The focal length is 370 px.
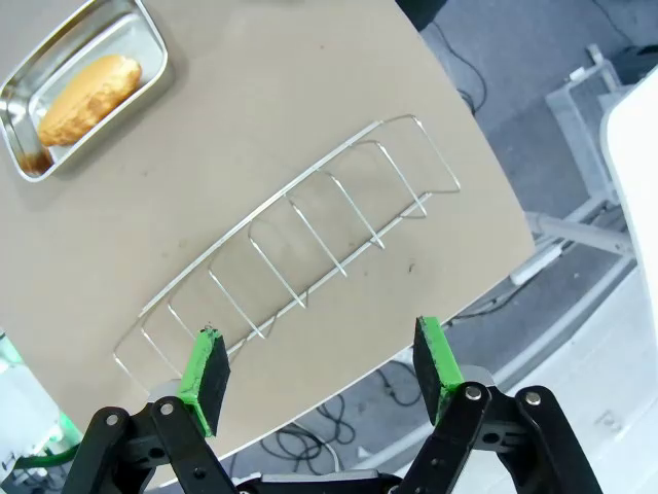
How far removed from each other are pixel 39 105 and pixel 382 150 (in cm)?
38.6

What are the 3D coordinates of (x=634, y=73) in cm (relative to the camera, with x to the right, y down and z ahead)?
(127.3, -75.4, 107.0)

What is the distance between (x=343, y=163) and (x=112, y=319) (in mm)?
289

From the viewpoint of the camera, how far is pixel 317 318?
356 millimetres

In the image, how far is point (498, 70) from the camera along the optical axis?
3.631 ft

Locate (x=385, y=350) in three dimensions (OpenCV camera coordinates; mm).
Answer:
(52, 98, 363)

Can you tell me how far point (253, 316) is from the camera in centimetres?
35.3

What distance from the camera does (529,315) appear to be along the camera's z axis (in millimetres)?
1186

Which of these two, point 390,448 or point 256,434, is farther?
point 390,448

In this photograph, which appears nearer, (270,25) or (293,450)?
(270,25)

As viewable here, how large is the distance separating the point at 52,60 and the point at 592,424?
142.9 cm

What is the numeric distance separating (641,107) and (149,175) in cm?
60.5

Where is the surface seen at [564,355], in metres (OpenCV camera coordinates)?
(0.849, 0.379, 1.153)

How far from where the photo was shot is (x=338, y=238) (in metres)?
0.35

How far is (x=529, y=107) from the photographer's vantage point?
1125mm

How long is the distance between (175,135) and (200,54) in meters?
0.09

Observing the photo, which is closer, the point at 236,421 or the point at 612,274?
the point at 236,421

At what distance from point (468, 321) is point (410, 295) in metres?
0.91

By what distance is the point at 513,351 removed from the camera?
1.20m

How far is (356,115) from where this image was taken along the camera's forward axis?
0.34 meters

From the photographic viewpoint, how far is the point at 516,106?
3.681 feet
